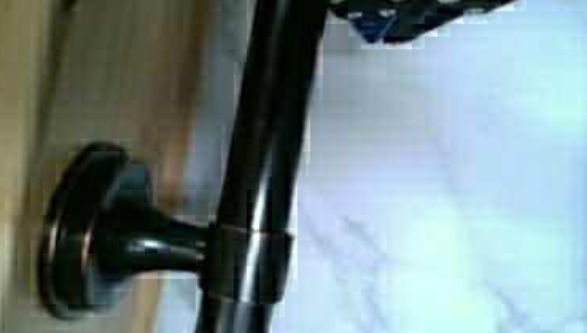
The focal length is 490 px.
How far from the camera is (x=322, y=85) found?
0.237m

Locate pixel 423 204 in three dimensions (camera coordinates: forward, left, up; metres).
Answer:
(0.232, -0.061, -0.018)

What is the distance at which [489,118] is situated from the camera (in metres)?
0.234

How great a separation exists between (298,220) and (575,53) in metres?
0.153

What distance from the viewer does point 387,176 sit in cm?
23.4

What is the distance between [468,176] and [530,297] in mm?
62

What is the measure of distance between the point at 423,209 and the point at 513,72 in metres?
0.078

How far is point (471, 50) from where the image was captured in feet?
0.773

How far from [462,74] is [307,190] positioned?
92 mm

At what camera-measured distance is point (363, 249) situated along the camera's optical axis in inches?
9.13

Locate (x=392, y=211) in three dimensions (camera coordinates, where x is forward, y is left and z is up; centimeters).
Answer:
(23.3, -4.6, -2.1)

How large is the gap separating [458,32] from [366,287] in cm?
12.9

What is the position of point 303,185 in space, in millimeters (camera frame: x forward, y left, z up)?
(234, -5, -9)

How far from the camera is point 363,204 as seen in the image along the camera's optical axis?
0.233m

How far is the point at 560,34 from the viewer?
0.770 feet

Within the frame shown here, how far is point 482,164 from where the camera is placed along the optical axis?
0.233m

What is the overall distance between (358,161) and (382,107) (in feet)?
0.093

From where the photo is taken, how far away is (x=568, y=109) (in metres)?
0.234
